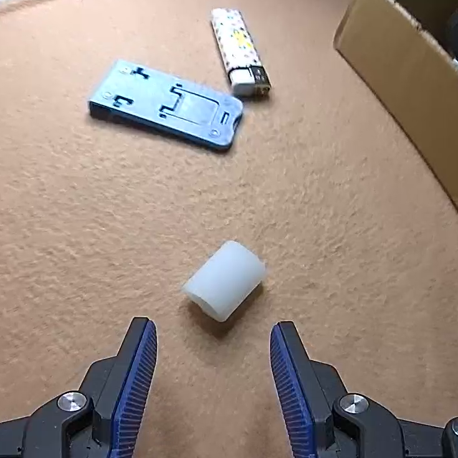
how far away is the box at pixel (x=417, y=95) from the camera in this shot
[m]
0.201 metres
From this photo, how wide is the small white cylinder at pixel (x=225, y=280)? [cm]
2.2 centimetres
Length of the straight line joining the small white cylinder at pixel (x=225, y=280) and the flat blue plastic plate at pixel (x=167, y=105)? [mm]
99 millimetres
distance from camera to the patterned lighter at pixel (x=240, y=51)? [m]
0.219 metres
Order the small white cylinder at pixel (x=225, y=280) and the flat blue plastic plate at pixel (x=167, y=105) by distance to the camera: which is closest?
the small white cylinder
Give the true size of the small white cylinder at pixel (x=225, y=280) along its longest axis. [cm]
3.1 centimetres
